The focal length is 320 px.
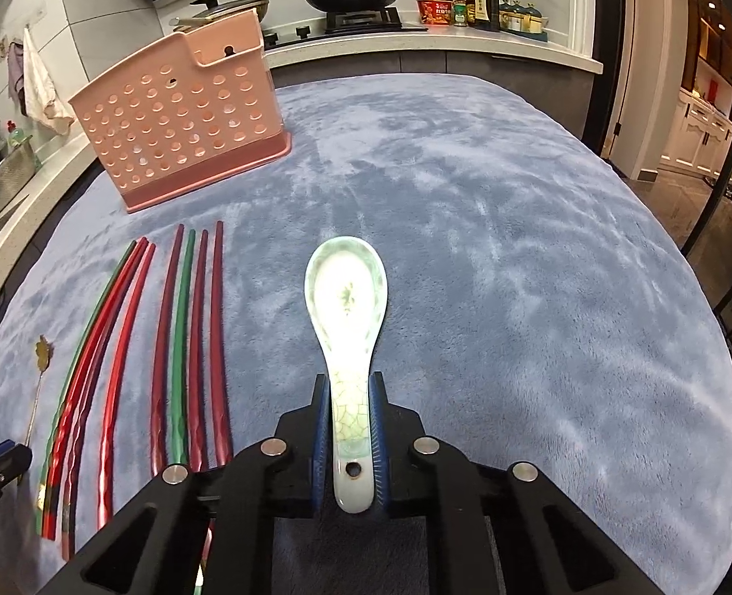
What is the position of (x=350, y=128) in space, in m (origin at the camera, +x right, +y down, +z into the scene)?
(-0.013, -0.159, 0.274)

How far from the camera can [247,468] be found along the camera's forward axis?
64mm

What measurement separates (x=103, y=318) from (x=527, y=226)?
284 millimetres

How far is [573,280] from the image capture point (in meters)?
0.145

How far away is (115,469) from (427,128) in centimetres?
33.4

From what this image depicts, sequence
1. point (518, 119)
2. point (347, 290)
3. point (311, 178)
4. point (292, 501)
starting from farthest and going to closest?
point (518, 119)
point (311, 178)
point (347, 290)
point (292, 501)

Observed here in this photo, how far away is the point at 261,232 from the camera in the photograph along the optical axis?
0.195m

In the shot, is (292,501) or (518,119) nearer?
(292,501)

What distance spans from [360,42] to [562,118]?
65.5 centimetres

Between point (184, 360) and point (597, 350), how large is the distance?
204 mm

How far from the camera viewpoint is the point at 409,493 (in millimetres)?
63

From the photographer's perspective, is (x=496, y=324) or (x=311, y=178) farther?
(x=311, y=178)

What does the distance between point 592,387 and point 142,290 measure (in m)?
0.263

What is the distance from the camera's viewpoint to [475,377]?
4.87 inches

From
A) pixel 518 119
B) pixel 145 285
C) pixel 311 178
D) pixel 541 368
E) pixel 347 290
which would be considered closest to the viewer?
pixel 541 368

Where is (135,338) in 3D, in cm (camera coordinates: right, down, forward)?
(-13.8, 2.4, 15.7)

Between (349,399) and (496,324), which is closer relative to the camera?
(349,399)

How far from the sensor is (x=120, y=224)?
247 mm

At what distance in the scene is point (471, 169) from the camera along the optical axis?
0.211 metres

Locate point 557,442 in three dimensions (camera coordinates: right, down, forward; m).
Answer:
(0.076, 0.056, 0.101)

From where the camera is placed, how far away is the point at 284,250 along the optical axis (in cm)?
18.2

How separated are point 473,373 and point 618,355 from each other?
0.077 meters

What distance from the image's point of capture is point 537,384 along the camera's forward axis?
0.117 m
